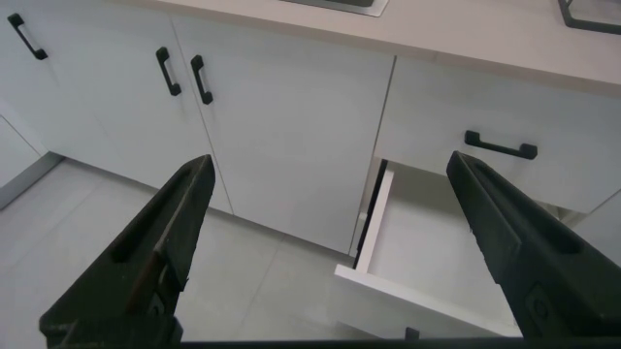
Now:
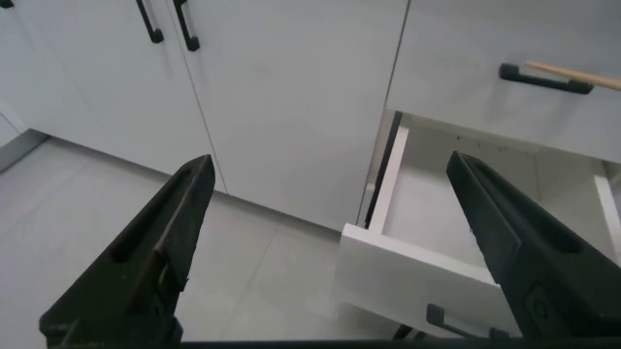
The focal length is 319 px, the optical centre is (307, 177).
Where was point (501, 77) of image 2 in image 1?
[465, 142]
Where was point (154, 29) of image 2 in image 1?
[173, 83]
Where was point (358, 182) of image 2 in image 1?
[352, 211]
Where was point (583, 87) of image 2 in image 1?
[530, 154]
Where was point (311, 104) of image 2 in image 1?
[310, 149]
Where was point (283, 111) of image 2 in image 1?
[285, 152]
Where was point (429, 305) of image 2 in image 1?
[407, 328]
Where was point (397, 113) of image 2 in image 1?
[383, 160]
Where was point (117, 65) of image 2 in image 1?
[137, 107]
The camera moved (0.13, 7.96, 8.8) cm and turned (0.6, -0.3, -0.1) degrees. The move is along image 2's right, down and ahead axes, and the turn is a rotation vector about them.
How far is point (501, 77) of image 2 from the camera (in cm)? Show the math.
In image 1: (465, 142)
Lens distortion: small
Corrected for the turn = (465, 142) rotated by (-0.6, 0.3, 0.1) degrees = (467, 146)
Disparity in y = 146 - 77 = 69 px
Pixels from centre = 146 - 177 = -31 px
Depth = (focal length * move down - pixels from centre * move ahead) / disparity = (319 * 7.96 - (-31) * 8.8) / 69 = (2539.24 - (-272.8)) / 69 = 2812.04 / 69 = 40.8 cm
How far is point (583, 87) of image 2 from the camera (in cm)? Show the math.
In image 1: (530, 154)
Lens distortion: too large to triangulate
Depth by eye ~ 37.7 cm
